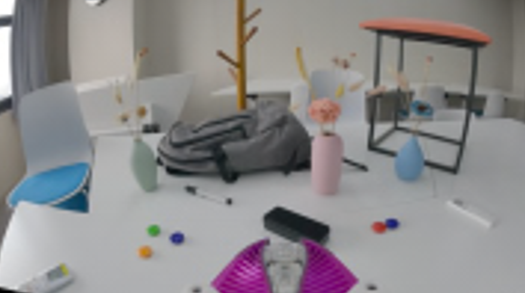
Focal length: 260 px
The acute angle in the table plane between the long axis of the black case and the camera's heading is 47°.
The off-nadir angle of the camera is 69°.
